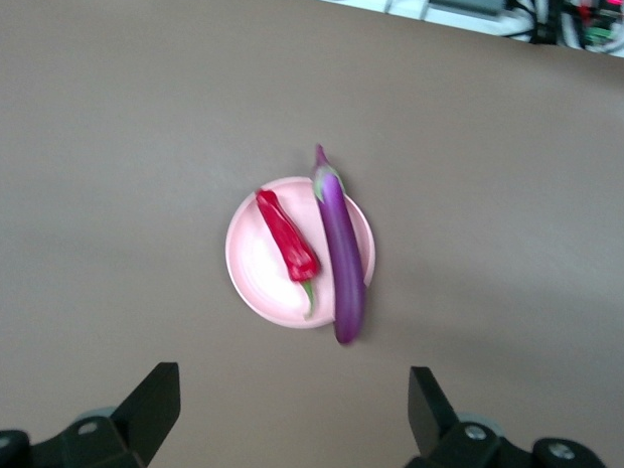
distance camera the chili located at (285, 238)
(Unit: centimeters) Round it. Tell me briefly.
Its depth is about 50cm.
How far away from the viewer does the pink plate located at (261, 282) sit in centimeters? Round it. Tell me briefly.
Estimated at 55cm.
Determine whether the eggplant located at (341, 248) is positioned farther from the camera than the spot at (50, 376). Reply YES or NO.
NO
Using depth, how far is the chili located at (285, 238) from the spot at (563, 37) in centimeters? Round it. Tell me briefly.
Best guess: 46cm.
